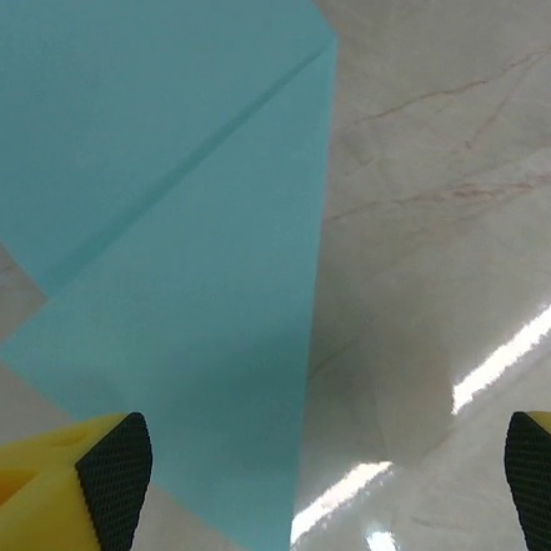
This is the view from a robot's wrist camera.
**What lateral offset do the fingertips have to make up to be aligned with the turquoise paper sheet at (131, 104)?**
5.3 centimetres to the left.

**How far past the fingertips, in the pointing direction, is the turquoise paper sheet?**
7.0 centimetres.

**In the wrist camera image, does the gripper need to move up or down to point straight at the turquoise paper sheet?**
Up.

